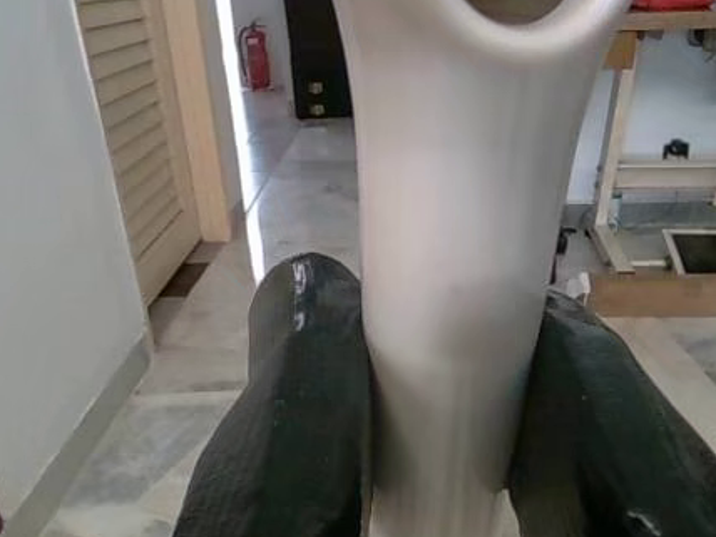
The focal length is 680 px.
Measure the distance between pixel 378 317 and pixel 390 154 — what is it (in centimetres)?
2.0

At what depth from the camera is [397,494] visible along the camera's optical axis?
88 millimetres

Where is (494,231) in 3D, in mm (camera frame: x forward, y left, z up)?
(65, -13, 4)

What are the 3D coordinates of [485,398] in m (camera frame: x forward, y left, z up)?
(0.076, -0.015, -0.015)

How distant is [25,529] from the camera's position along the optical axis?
108.7 centimetres

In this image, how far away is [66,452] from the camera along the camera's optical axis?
1206 mm

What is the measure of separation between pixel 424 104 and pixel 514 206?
0.013 metres

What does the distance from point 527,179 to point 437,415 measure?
3.0cm

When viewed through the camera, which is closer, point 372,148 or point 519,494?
point 372,148

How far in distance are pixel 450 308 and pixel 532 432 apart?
2.3cm

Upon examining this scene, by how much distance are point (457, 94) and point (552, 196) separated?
1.5cm

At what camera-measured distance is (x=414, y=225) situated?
0.066m

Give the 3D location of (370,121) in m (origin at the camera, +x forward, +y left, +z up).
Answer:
(0.063, -0.001, 0.014)

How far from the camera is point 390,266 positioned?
70 mm

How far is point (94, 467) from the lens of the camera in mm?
1267

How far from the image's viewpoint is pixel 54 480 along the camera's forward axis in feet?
3.834

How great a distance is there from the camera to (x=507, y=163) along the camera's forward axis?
6.1 cm

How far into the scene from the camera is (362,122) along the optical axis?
0.213 ft

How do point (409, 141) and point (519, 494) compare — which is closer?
point (409, 141)
